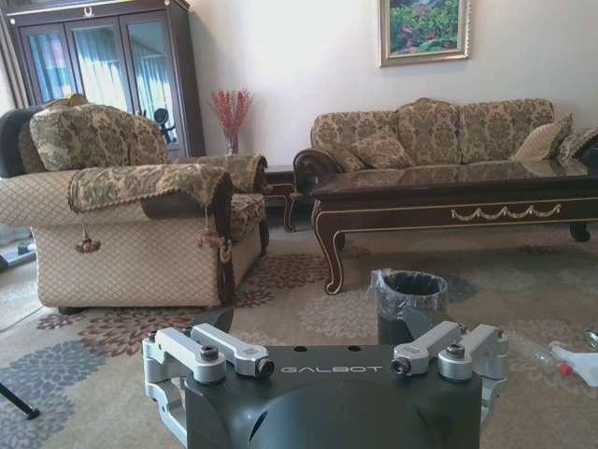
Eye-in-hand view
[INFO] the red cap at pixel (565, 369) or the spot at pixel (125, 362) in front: red cap at pixel (565, 369)
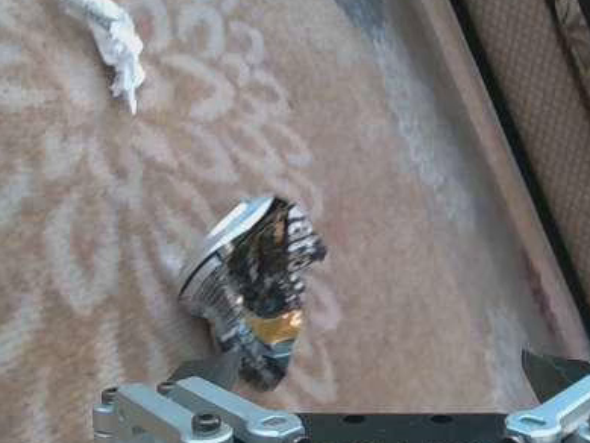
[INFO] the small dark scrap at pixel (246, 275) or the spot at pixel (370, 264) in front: small dark scrap at pixel (246, 275)
